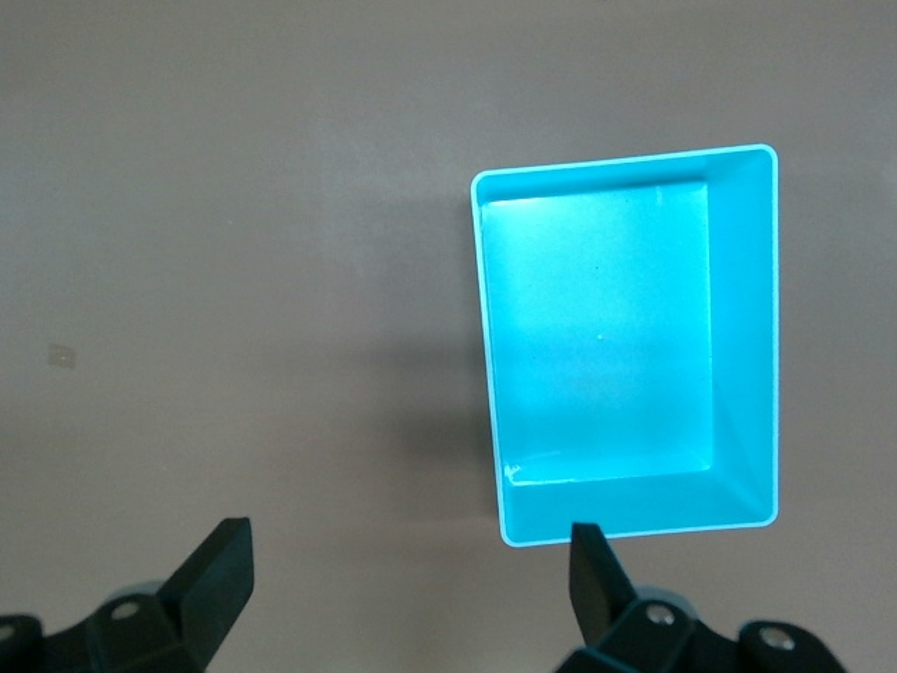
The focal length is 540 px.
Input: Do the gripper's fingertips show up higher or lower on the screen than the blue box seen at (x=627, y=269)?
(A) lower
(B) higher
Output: A
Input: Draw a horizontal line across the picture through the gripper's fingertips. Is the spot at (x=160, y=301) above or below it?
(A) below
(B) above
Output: B
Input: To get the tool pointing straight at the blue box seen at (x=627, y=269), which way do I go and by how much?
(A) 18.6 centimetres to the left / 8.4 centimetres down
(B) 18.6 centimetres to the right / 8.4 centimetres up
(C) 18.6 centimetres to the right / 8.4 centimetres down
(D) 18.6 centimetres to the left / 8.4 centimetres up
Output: B
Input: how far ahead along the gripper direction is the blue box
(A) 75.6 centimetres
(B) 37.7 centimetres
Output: B
